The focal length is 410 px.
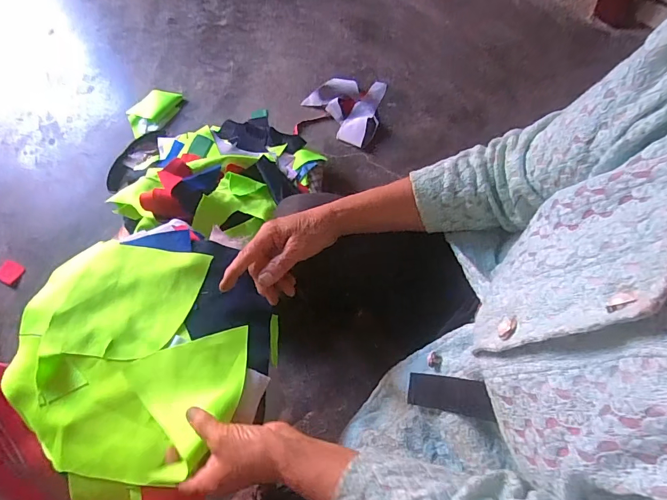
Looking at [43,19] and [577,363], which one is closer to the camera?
[577,363]

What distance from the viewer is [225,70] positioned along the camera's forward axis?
4.026 feet

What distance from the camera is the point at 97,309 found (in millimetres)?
479

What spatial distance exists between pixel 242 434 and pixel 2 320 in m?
0.883

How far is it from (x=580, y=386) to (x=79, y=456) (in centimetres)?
47.5

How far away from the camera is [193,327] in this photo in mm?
477

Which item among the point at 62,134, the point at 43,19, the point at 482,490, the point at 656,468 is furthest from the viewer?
the point at 43,19

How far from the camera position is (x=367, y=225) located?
0.478m

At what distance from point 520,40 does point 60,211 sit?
140.4 centimetres

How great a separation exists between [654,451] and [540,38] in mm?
1317

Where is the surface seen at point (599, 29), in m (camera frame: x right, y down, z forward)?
(0.713, -0.597, 1.167)

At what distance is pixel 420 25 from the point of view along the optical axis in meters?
1.276

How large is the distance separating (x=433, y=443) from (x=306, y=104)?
3.163 ft

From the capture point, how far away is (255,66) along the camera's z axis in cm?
124.3

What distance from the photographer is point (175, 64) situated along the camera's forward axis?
127.0cm

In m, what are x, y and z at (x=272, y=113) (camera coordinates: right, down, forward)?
(-0.179, -0.394, 1.170)

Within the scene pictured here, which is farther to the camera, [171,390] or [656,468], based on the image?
[171,390]

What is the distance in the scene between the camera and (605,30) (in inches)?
45.68

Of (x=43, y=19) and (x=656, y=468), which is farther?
(x=43, y=19)

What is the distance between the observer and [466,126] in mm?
1132

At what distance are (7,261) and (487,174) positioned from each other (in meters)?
1.147

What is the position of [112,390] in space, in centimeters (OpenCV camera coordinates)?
(-25.4, 16.1, 44.7)

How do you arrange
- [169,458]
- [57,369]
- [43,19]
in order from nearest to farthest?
[169,458], [57,369], [43,19]
